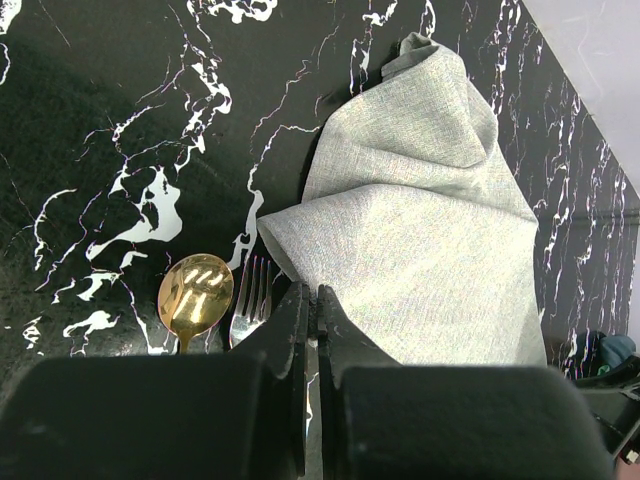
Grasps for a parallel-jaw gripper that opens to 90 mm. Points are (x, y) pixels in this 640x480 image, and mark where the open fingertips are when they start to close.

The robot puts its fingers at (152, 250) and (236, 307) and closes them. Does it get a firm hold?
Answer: Yes

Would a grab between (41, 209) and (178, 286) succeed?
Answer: No

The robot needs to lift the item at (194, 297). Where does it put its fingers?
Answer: [[143, 262], [226, 324]]

